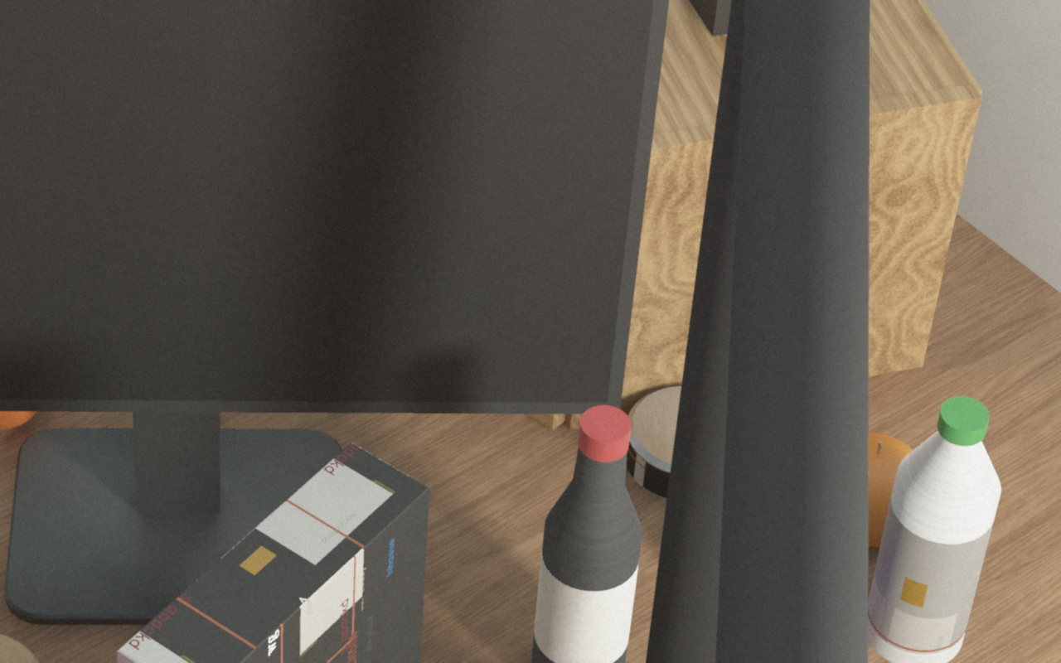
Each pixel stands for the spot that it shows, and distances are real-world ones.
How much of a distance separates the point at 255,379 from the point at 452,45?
0.961 feet

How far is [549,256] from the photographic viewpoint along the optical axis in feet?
5.844

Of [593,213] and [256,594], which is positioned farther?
[593,213]

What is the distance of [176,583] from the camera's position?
189.4 cm

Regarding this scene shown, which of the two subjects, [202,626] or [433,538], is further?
[433,538]

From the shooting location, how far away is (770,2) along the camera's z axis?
1219mm

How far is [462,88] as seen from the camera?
1685 millimetres

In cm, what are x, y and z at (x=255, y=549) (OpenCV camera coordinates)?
(-14.7, 11.7, 156.2)

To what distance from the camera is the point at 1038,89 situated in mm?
2089

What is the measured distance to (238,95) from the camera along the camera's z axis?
168.0 centimetres

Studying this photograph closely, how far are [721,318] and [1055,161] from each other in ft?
2.332

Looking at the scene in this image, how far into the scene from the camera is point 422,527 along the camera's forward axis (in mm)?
1619

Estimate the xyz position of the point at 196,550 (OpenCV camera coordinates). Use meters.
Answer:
(-0.219, 0.144, 1.915)

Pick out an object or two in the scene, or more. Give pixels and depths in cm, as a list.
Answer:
- monitor [294, 251]: 176.7 cm

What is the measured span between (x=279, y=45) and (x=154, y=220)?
15.4cm

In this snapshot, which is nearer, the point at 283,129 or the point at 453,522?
the point at 283,129

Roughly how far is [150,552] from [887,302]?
1.773 ft

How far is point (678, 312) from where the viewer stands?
1979mm
